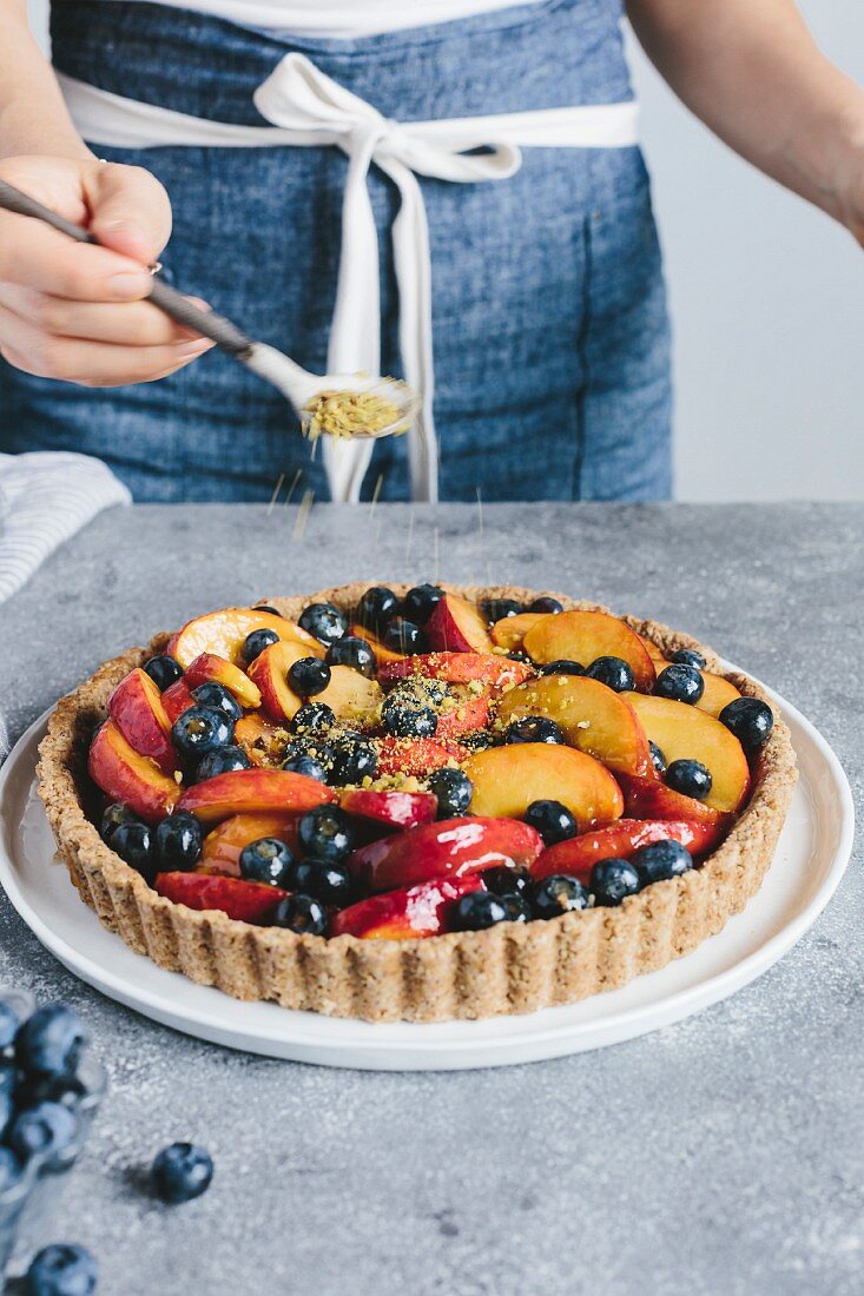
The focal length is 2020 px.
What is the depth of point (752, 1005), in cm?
65.8
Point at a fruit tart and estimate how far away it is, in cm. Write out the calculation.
Position in the image: (417, 798)
Opposite edges: (44, 802), (786, 798)
Size in the image = √((786 - 44)² + (802 - 798)²) = 742 px
Physical size ≈ 25.3 cm
Depth = focal length × physical size / size in the image = 2020 × 25.3 / 742 = 68.9 cm
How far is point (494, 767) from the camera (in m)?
0.69
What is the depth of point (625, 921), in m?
0.64
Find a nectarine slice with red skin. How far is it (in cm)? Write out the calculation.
Position in the image: (446, 852)
Opposite edges: (350, 867), (540, 837)
Size in the image = √((540 - 350)² + (867 - 837)²) = 192 px
Physical size ≈ 6.1 cm
Depth = focal length × physical size / size in the image = 2020 × 6.1 / 192 = 64.2 cm
